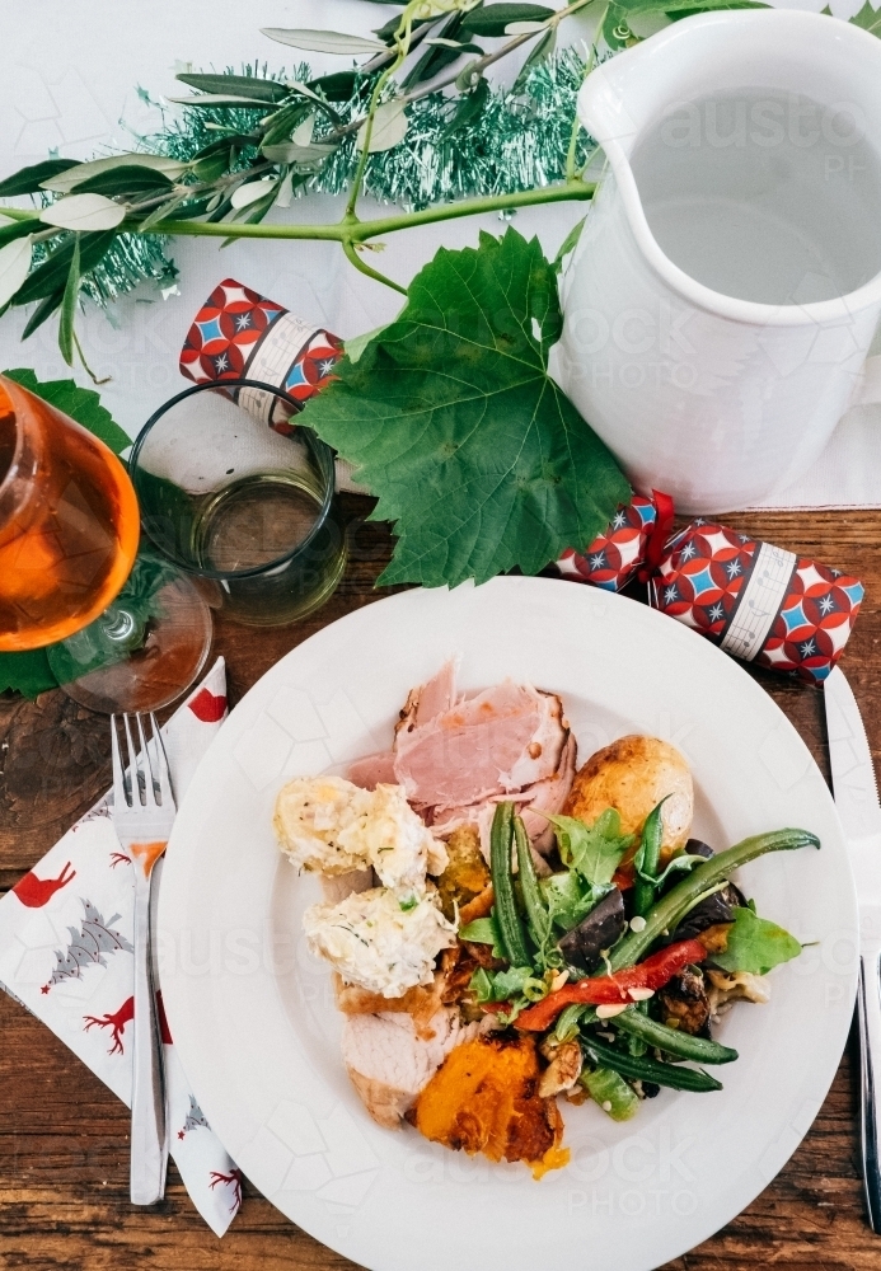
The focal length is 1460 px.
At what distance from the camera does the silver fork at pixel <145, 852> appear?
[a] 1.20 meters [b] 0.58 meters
b
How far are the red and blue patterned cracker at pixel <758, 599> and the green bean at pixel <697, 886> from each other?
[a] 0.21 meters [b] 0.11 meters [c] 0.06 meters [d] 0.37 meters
b
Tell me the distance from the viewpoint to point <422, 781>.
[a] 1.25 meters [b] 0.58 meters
b
